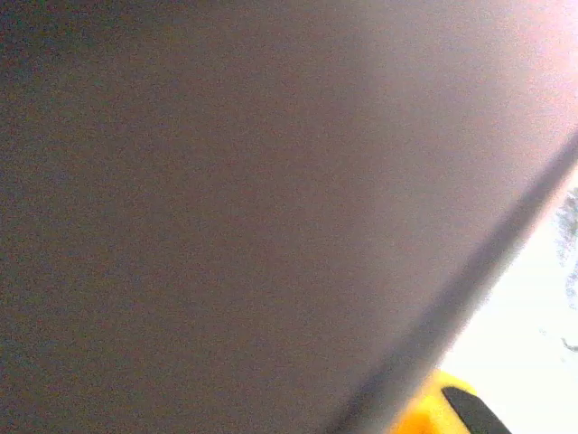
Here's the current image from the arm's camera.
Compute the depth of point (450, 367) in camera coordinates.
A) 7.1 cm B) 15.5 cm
B

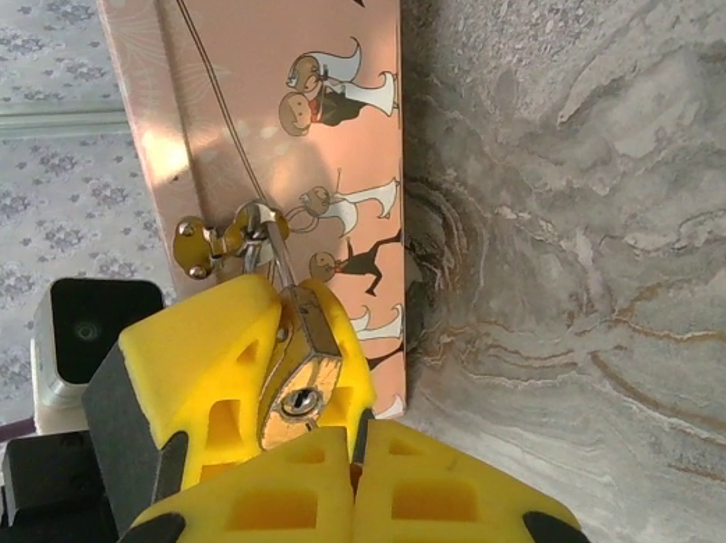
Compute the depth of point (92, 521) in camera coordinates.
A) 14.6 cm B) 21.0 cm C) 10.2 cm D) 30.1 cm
A

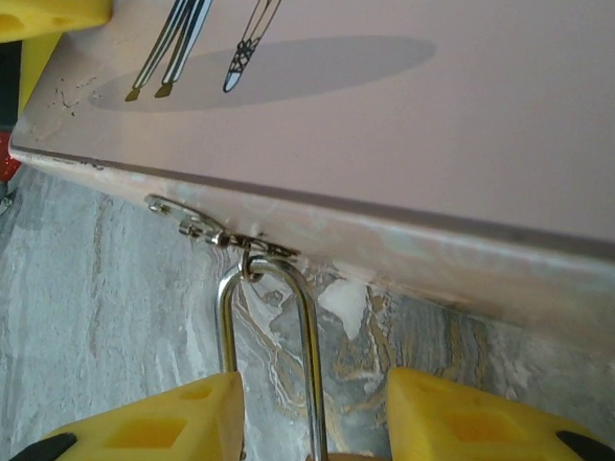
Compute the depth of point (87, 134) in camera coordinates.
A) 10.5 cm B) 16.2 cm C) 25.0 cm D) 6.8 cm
A

